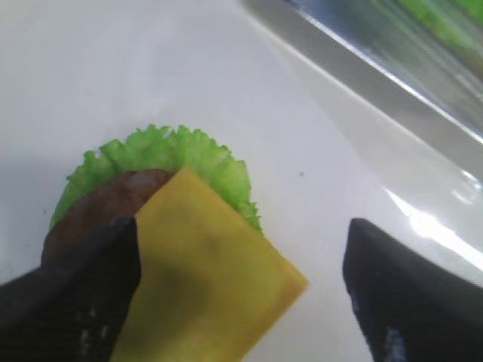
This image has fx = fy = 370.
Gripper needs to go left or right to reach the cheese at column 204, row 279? Left.
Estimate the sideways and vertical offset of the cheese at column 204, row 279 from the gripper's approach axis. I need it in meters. 0.017 m to the left and 0.039 m down.
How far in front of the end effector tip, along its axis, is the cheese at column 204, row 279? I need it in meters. 0.033 m.
